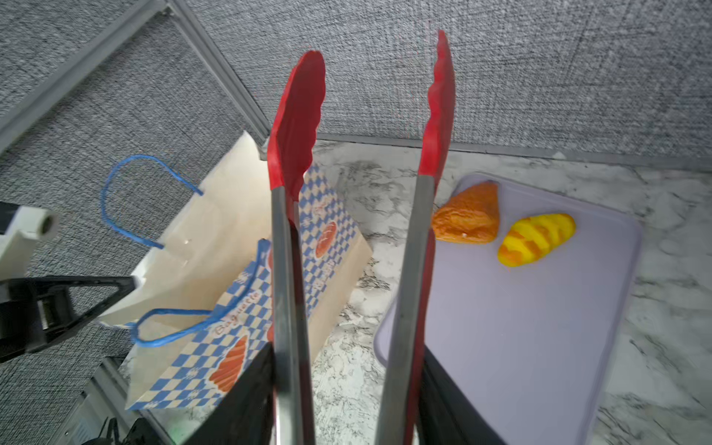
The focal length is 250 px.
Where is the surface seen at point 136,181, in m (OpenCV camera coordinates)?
(-0.531, -0.081, 0.629)

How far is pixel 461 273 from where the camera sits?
1.413 feet

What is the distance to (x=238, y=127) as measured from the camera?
0.84 m

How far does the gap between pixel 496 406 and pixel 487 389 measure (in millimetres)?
18

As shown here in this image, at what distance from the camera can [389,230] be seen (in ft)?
1.71

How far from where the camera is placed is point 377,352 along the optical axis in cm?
41.4

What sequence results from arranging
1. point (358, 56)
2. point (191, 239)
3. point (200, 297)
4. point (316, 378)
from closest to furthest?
point (191, 239) < point (200, 297) < point (316, 378) < point (358, 56)

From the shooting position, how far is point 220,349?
25.3cm

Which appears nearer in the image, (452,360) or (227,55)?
(452,360)

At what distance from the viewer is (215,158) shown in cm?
78.9

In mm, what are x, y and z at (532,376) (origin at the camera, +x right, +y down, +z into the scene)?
(251, 203, 337)

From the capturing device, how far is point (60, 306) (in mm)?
260

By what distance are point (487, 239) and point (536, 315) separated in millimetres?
122

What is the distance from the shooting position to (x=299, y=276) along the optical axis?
0.292ft

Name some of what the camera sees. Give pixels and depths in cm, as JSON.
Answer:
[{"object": "yellow roll", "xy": [536, 238], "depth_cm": 38.0}, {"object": "brown loaf", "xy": [468, 217], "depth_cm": 42.9}]

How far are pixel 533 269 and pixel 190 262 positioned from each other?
51.7 cm

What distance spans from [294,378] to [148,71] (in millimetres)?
797

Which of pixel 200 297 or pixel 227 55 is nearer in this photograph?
pixel 200 297
